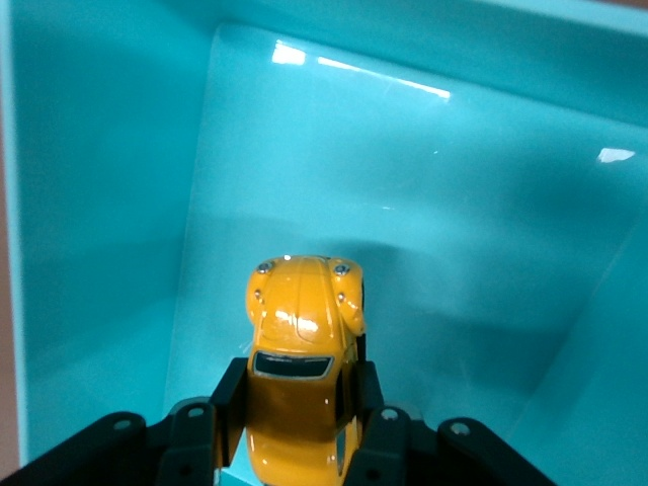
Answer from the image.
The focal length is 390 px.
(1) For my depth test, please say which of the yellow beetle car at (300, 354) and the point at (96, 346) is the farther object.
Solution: The point at (96, 346)
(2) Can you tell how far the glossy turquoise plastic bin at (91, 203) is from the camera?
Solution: 15.9 centimeters
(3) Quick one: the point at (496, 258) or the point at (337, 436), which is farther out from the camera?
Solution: The point at (496, 258)
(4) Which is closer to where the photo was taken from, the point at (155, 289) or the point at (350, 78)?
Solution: The point at (350, 78)
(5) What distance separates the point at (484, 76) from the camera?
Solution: 16.5 centimeters
